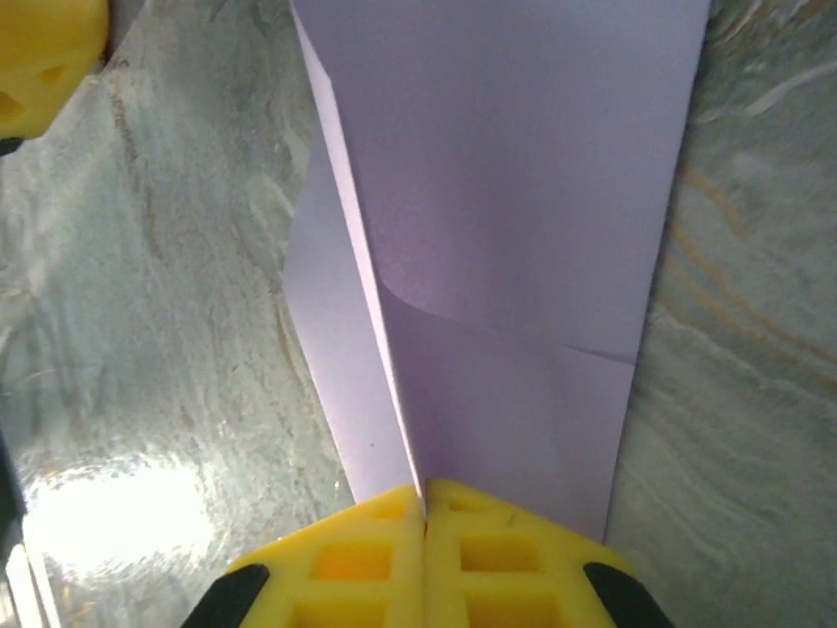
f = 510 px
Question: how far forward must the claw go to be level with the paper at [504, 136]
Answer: The paper at [504, 136] is 39mm ahead.

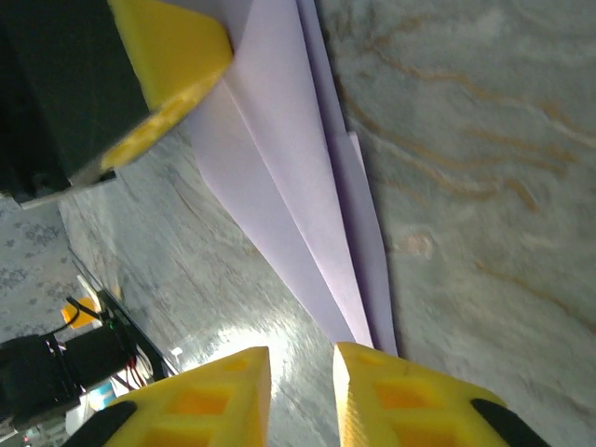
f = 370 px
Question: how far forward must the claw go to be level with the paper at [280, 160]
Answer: The paper at [280, 160] is 59mm ahead.

